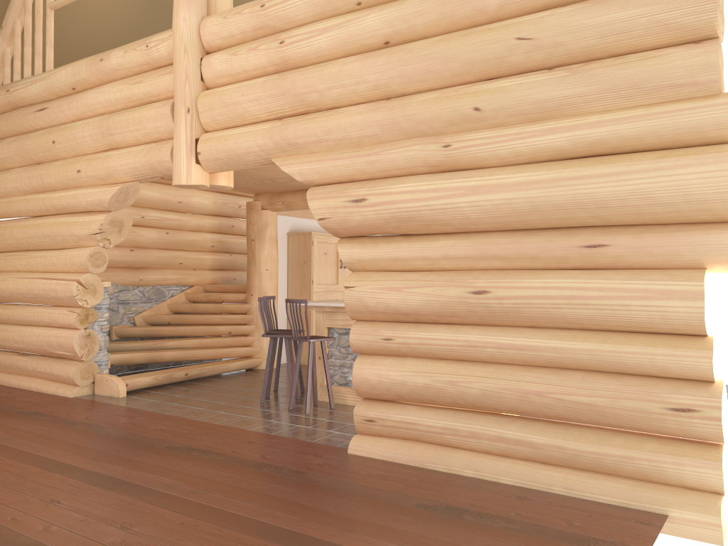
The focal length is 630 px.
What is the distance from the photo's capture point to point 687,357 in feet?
13.7

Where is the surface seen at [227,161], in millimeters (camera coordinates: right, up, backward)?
(-1459, 1200, -6757)

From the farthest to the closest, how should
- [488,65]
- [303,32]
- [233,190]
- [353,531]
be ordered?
1. [233,190]
2. [303,32]
3. [488,65]
4. [353,531]

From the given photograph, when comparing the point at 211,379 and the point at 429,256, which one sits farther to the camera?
the point at 211,379

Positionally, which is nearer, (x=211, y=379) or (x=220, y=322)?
(x=211, y=379)

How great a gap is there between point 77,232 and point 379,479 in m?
5.66

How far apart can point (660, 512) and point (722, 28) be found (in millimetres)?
3366

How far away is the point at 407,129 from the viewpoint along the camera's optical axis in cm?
547

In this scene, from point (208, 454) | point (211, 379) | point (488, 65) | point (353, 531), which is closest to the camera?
point (353, 531)

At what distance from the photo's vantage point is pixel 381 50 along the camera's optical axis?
5.66m

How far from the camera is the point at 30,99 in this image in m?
9.11

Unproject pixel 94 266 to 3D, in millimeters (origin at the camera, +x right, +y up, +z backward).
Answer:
(-3563, 80, -8349)

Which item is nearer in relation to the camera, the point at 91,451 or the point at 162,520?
the point at 162,520

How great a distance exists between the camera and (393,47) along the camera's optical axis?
5.61m

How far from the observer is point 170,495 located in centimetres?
452

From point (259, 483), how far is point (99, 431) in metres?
2.47

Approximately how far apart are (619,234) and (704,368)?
107cm

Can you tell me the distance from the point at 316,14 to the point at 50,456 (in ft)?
15.6

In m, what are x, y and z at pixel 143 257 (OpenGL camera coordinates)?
(-3.67, 0.25, -10.48)

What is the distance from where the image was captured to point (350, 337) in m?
5.74

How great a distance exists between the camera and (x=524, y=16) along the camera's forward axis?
4.94 metres

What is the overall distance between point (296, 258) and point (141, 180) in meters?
4.21

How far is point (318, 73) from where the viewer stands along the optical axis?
5.99m
